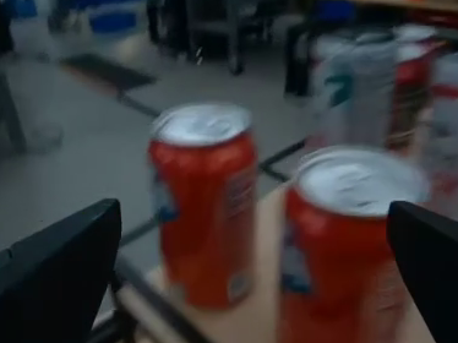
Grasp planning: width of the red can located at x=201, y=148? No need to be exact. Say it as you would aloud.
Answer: six centimetres
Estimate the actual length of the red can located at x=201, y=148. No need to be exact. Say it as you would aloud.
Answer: thirteen centimetres
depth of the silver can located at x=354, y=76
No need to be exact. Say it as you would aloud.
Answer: twenty-six centimetres
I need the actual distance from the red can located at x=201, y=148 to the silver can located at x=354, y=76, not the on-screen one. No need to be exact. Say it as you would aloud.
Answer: twelve centimetres
